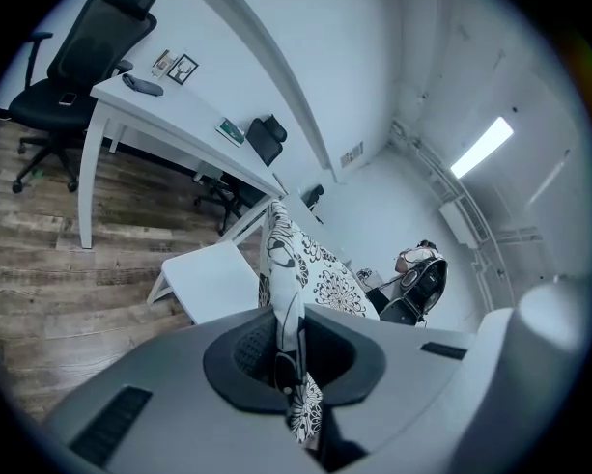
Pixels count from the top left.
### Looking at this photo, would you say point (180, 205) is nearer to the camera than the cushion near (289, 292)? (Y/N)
N

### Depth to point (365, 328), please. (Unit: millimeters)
65 millimeters

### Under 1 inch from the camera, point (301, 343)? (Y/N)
N

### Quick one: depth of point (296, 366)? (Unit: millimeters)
78 millimeters

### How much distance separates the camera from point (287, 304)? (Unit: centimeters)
9.0 centimeters

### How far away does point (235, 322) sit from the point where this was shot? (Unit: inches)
2.8 inches

